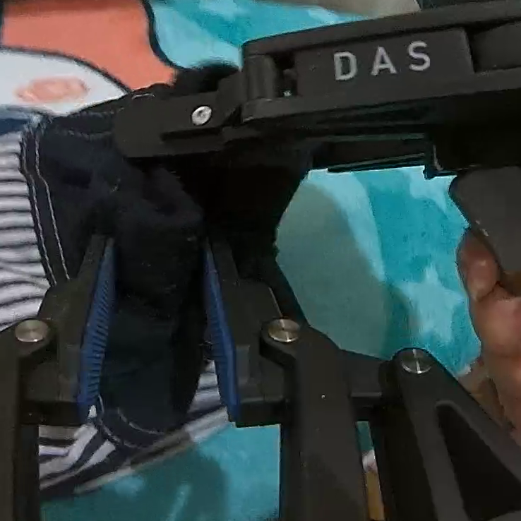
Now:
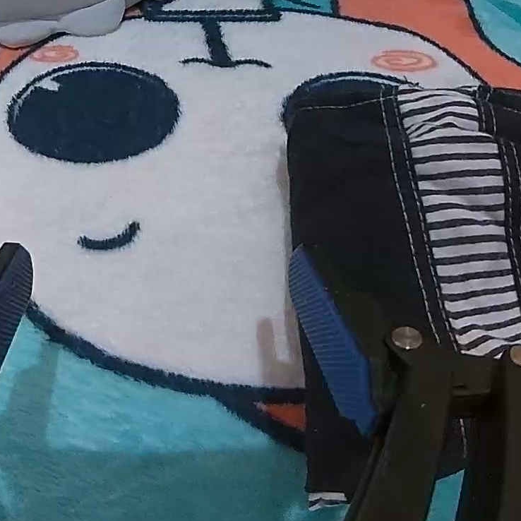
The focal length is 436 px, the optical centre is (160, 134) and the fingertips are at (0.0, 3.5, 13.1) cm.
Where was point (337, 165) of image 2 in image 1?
out of view
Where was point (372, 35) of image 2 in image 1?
[25, 65]
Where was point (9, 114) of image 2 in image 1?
out of view
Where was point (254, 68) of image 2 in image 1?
out of view
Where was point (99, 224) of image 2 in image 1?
out of view
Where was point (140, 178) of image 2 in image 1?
out of view
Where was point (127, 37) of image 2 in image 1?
out of view
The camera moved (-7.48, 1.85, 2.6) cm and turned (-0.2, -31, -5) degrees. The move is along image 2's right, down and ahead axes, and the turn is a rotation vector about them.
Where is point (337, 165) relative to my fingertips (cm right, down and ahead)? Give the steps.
Match in image 1: out of view, so can't triangulate
Depth by eye ≈ 15.3 cm
Right of the camera ≈ 6.6 cm
Down from the camera ≈ 1.2 cm
Offset = (right, down, depth) - fingertips = (6.6, 1.2, 15.3) - (0.0, 3.5, 13.1) = (6.6, -2.3, 2.2) cm
Between the fingers? no
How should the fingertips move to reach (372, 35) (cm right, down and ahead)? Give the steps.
Match in image 1: (25, 65)
Lens distortion: too large to triangulate
Depth by eye ≈ 27.7 cm
Right of the camera ≈ 15.0 cm
Down from the camera ≈ -7.0 cm
Offset = (right, down, depth) - fingertips = (15.0, -7.0, 27.7) - (0.0, 3.5, 13.1) = (15.0, -10.5, 14.6) cm
Between the fingers? no
